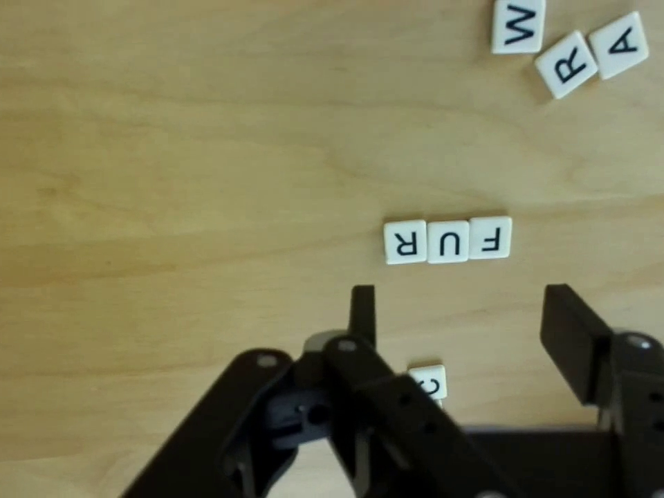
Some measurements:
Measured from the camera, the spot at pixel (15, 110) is 20.7 cm away.
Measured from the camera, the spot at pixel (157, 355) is 25.3 cm away.
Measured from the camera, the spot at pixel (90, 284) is 23.8 cm away.
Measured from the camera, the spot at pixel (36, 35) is 19.6 cm away.
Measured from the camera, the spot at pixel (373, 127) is 20.6 cm away.
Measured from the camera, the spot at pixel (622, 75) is 19.6 cm away.
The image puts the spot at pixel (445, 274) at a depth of 23.3 cm.
